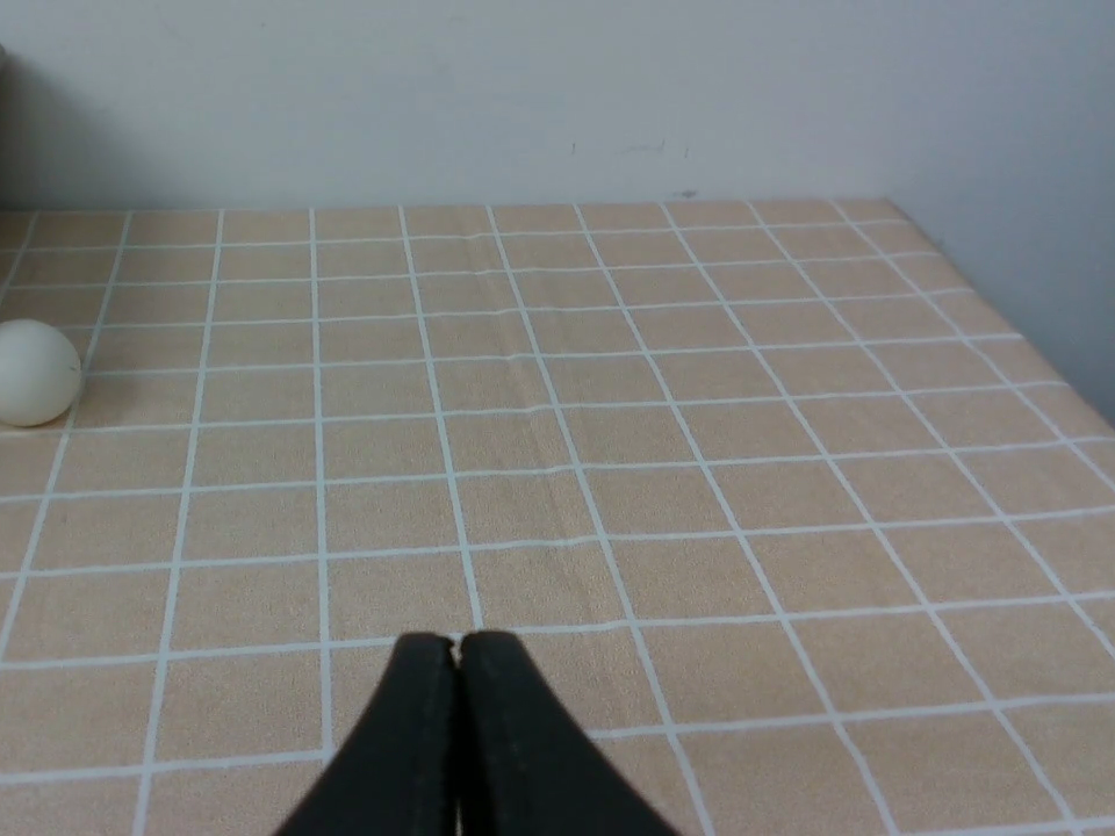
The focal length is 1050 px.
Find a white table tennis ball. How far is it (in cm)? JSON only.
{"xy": [24, 358], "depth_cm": 39.1}
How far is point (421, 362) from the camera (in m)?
0.448
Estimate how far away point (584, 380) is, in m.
0.435
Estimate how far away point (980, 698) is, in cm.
30.6
